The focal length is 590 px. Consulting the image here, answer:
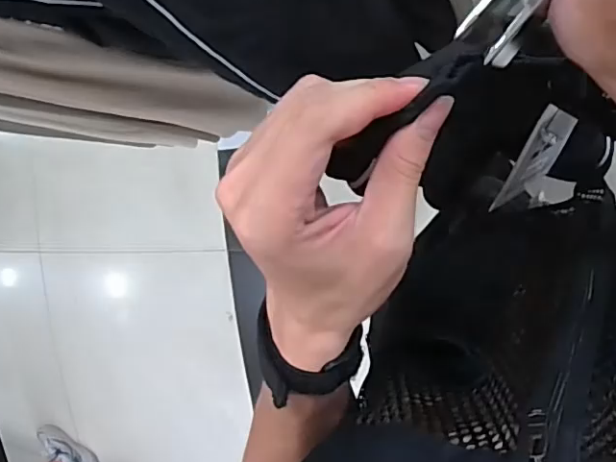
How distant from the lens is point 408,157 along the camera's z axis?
221mm

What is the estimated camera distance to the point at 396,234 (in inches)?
8.82

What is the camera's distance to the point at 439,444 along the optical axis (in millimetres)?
249

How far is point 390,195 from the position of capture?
223 mm

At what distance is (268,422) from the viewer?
0.35 metres

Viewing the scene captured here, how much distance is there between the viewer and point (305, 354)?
279mm

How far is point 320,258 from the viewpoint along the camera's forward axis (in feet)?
0.73
